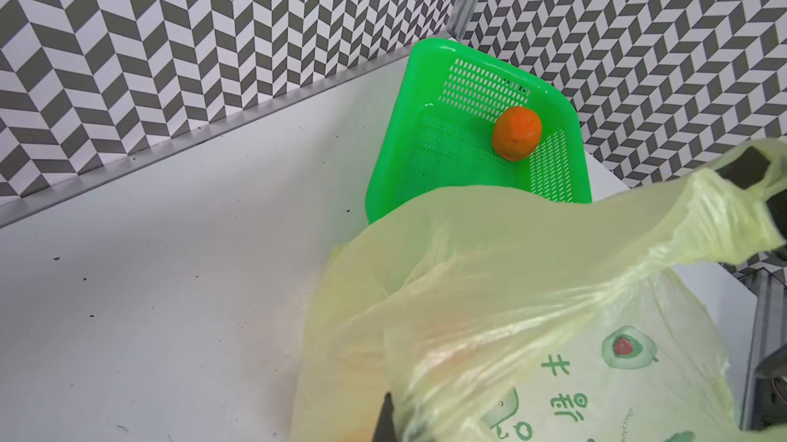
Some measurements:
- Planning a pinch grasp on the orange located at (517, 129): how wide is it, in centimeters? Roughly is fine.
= 7
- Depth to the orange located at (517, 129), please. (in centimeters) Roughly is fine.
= 53
